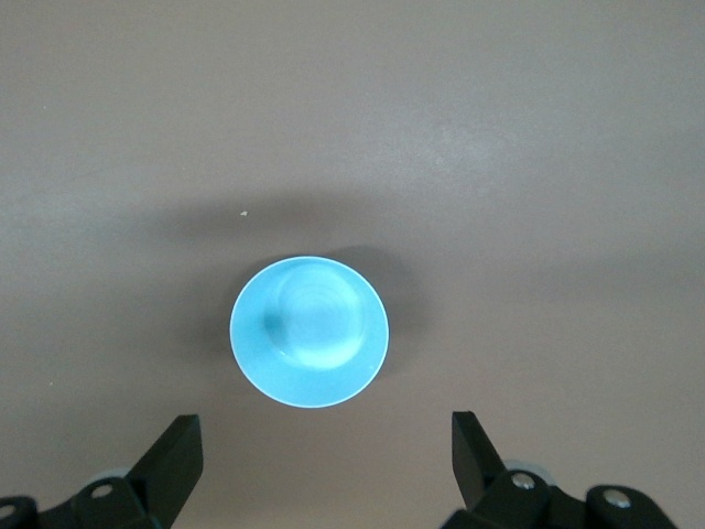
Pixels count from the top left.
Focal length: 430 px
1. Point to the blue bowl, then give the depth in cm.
(308, 330), 37.4 cm
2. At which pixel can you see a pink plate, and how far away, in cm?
No pink plate visible.
